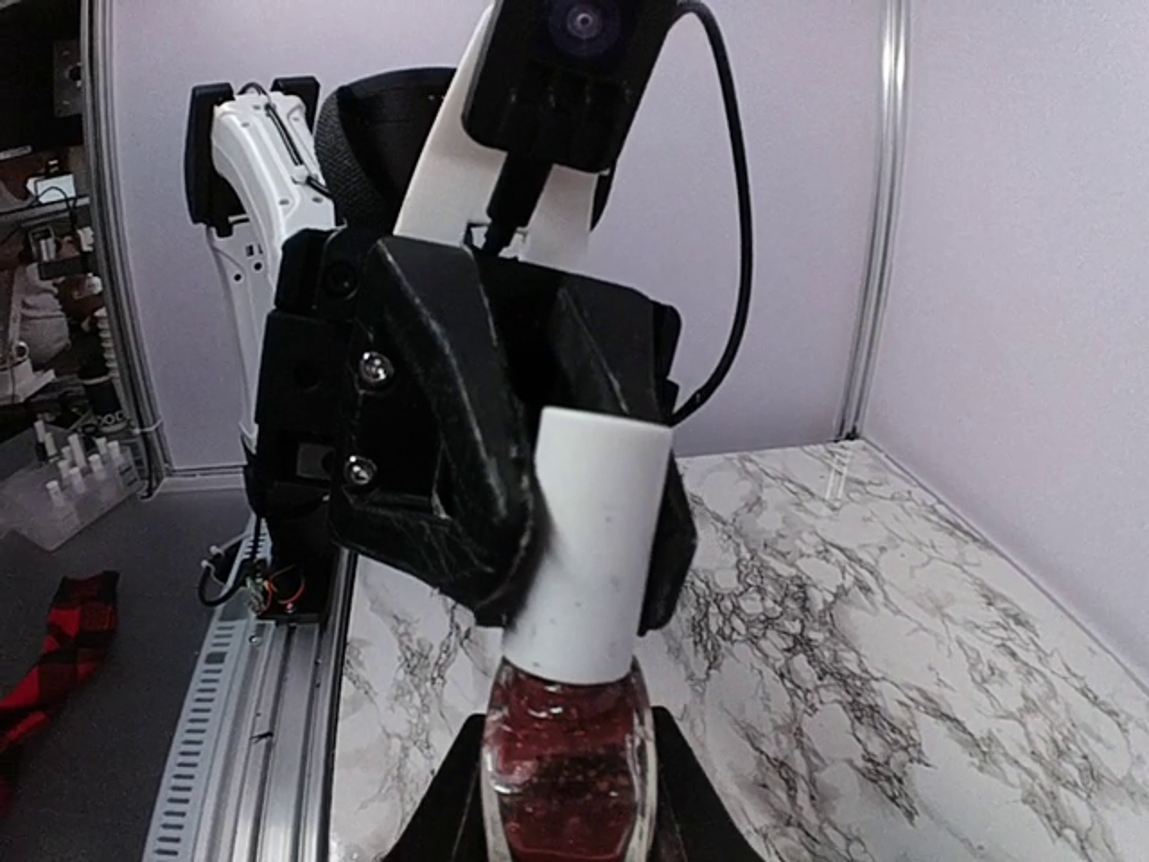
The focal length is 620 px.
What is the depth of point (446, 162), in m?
0.134
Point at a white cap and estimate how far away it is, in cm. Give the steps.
Position in the image: (600, 466)
Edge pixels: (563, 683), (609, 417)
Apparent span = √((609 − 563)² + (683 − 417)²) = 270 px
Real span ≈ 3.0 cm
Depth = focal length × real span / apparent span = 620 × 3.0 / 270 = 6.9 cm
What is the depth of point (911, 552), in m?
0.603
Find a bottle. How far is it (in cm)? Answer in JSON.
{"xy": [568, 735], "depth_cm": 6.3}
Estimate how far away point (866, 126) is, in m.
0.753
